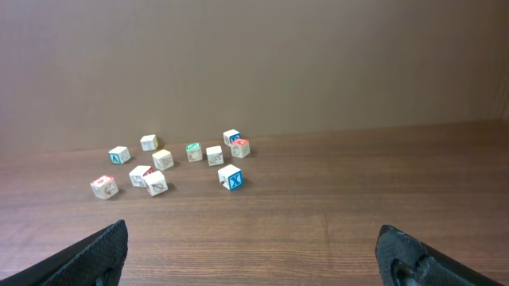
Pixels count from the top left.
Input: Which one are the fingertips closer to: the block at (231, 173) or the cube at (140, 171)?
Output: Given the block at (231, 173) and the cube at (140, 171), the closer one to the gripper is the block.
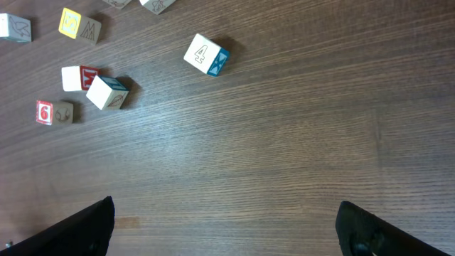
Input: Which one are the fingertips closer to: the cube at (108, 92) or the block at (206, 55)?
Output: Given the cube at (108, 92) and the block at (206, 55), the closer one to the gripper is the block.
